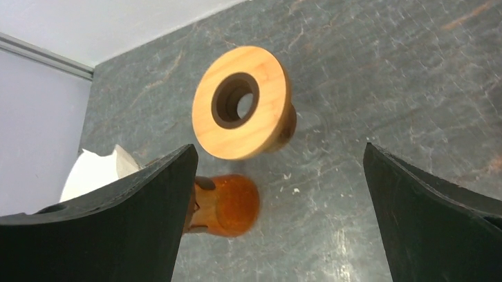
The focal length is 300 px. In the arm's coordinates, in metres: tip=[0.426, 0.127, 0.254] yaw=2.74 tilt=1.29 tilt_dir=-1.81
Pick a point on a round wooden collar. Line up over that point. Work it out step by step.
Round wooden collar: pixel (247, 71)
Spot straight below the gripper: (385, 194)
Gap right in the image ≈ -0.092 m
Gap up in the image ≈ 0.116 m
Image right, in the arm's axes = (cos(yaw), sin(yaw)) = (cos(2.74), sin(2.74)) = (-0.920, 0.391)
Image up, in the arm's axes = (-sin(yaw), cos(yaw)) = (-0.391, -0.920)
Move = gap right · image right + gap up · image up = -0.092 · (-0.920, 0.391) + 0.116 · (-0.391, -0.920) = (0.039, -0.143) m
New position = tip + move = (0.426, 0.127) + (0.039, -0.143) = (0.465, -0.016) m
Length of the move = √(0.039² + (-0.143)²) = 0.148 m
Already lined up (within 0.02 m)? 0.148 ≥ 0.02, so no
